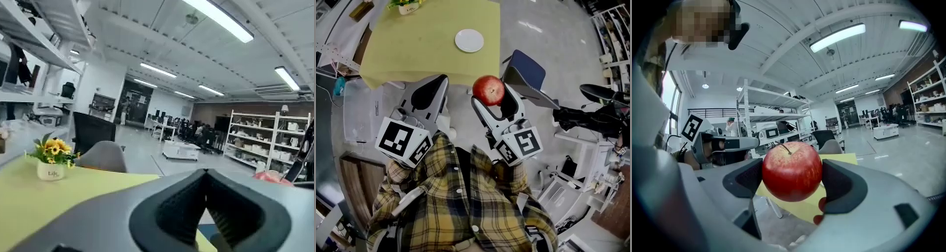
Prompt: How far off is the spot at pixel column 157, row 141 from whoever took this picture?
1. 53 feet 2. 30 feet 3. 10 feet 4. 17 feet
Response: 4

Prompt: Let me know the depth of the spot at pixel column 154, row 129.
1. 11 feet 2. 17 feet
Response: 2

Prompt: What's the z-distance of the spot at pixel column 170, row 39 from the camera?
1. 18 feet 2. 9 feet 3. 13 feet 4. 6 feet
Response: 2

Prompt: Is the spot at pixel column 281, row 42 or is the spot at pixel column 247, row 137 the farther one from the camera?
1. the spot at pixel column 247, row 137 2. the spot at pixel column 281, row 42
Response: 1

